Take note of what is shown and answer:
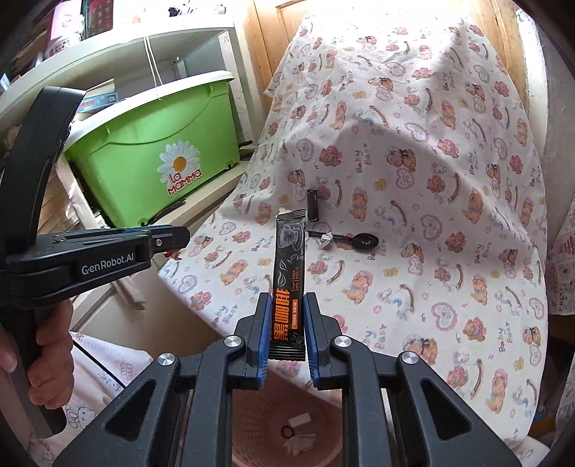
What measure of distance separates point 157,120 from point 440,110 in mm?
495

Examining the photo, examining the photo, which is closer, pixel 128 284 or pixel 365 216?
pixel 365 216

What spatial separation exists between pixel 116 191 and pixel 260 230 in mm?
308

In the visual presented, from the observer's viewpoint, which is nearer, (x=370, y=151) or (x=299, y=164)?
(x=370, y=151)

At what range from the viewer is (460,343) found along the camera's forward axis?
0.153m

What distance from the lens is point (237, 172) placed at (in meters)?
0.550

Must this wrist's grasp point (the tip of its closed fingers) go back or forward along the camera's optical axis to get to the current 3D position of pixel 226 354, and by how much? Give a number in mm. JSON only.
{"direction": "back", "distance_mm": 60}

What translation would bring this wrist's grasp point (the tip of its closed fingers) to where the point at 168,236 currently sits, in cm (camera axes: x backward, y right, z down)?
(-2.1, -9.2, -4.1)

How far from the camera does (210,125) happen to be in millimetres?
461

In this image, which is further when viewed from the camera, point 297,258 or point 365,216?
point 365,216

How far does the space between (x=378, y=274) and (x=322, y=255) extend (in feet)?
0.259

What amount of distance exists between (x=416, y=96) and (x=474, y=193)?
0.486 feet

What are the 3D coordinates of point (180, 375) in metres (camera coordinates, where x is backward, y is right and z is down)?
(-0.059, -0.037, 0.046)

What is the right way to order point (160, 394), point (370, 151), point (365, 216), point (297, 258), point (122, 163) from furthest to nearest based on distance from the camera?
point (122, 163)
point (365, 216)
point (370, 151)
point (297, 258)
point (160, 394)

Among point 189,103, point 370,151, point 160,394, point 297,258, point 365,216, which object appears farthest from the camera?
point 189,103

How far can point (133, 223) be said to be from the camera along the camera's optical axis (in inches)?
15.39

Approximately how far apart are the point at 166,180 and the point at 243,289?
0.328m

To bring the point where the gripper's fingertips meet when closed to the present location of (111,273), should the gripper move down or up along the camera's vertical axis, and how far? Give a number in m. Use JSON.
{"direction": "up", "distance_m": 0.023}

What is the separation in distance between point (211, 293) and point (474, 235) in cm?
35.7

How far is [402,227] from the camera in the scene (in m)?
0.263

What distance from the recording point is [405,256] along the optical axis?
254 mm

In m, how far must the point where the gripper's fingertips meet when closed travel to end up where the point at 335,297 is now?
0.122

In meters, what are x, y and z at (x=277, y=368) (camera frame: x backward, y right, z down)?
(-0.187, -0.009, 0.121)

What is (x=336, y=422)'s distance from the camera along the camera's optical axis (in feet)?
1.287

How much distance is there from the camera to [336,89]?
0.859 ft

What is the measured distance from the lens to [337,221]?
1.051 feet

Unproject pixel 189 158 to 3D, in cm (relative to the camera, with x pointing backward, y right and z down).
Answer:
(-45.3, -22.6, -19.5)
